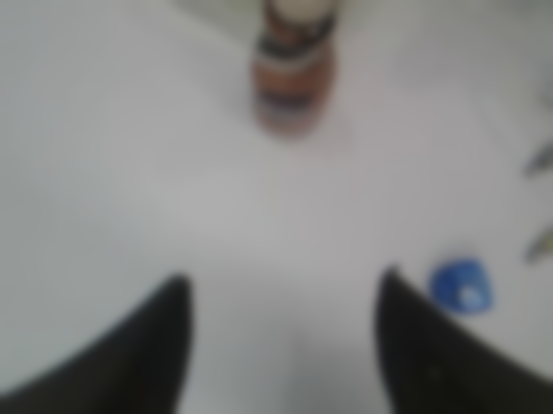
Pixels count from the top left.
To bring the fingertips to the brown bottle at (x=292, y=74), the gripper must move 5mm to the right, 49mm up and 153mm forward.
